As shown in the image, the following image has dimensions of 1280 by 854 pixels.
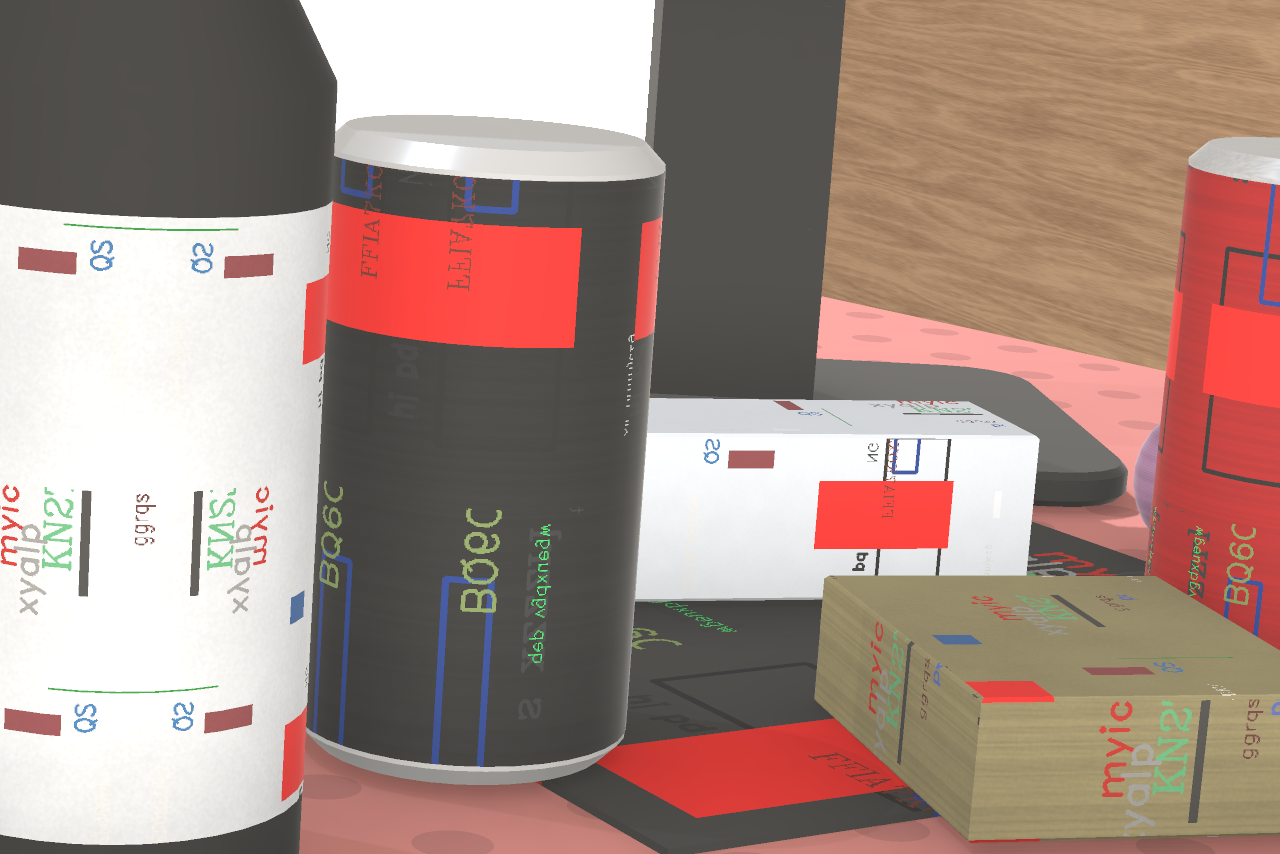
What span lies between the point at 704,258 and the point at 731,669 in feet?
0.906

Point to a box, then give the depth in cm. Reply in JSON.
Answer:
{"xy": [1057, 704], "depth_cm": 57.0}

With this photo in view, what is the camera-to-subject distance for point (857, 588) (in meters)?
0.641

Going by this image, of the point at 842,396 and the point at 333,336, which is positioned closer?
the point at 333,336

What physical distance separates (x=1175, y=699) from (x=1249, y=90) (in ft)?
13.764

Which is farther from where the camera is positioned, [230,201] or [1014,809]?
[1014,809]

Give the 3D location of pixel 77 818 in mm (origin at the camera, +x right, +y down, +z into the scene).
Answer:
(-92, 64, 498)

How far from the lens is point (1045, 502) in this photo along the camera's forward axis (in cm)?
86.6

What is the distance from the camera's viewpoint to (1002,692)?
571 mm

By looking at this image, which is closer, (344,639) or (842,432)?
(344,639)

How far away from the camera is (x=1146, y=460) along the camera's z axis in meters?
0.803

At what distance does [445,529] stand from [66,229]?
0.386 ft

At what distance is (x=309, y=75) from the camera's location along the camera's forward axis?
1.629ft

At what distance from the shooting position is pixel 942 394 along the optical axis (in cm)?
97.3

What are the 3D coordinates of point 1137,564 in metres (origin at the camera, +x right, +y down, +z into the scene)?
(0.131, 0.036, 0.805)

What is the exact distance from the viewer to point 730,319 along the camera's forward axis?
93.8 cm

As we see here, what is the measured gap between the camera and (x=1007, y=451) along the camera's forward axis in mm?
750

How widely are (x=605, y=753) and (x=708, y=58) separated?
366mm
